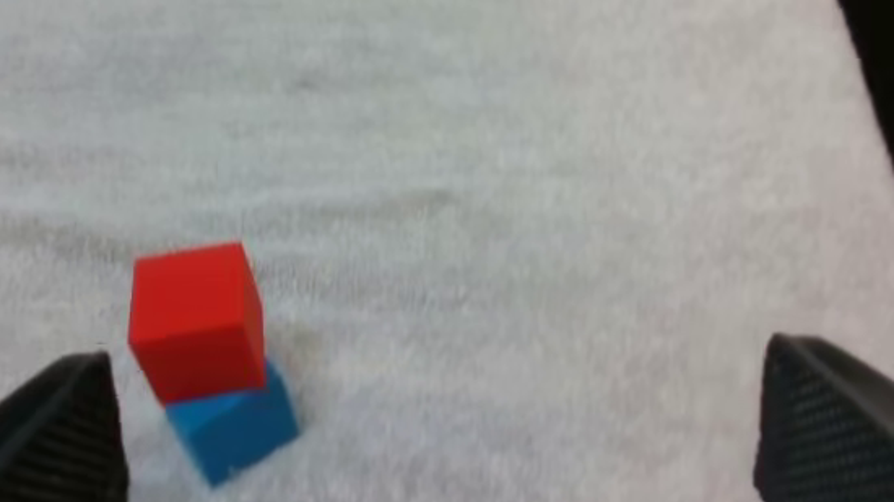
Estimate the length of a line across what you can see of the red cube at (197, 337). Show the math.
True size ≈ 5.0 cm
Edges: (182, 252), (207, 395)
Size in the image = √((207 − 182)² + (395 − 252)²) = 145 px
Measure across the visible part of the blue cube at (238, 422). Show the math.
True size ≈ 3.9 cm
Edges: (187, 448), (288, 398)
Size in the image = √((288 − 187)² + (448 − 398)²) = 113 px
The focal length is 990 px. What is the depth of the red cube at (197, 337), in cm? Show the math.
Distance from the camera = focal length × true size ÷ size in the image = 990 × 5.0 ÷ 145 = 34.1 cm
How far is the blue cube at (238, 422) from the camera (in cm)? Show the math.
Distance from the camera = focal length × true size ÷ size in the image = 990 × 3.9 ÷ 113 = 34.2 cm
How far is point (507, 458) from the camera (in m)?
0.358
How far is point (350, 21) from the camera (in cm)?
57.7
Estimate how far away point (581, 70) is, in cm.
52.3
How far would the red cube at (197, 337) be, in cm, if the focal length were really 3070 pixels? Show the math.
Distance from the camera = focal length × true size ÷ size in the image = 3070 × 5.0 ÷ 145 = 105.9 cm
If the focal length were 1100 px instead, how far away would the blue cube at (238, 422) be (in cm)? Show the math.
Distance from the camera = focal length × true size ÷ size in the image = 1100 × 3.9 ÷ 113 = 38.0 cm
